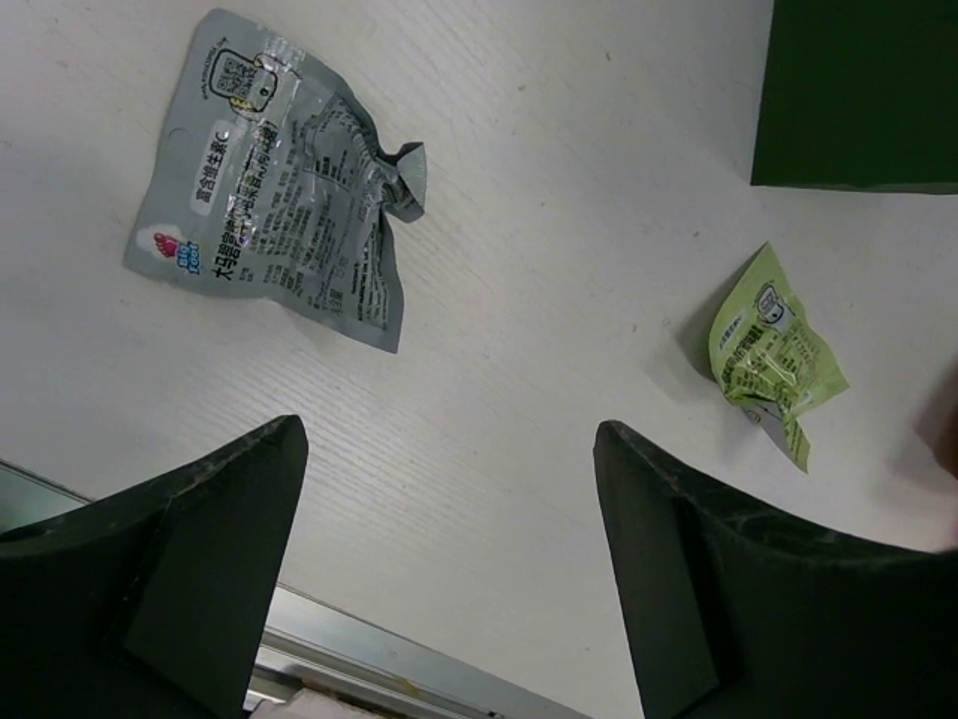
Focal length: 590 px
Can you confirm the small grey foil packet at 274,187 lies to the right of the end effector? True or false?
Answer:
False
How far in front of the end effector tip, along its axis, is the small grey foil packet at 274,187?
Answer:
About 0.094 m.
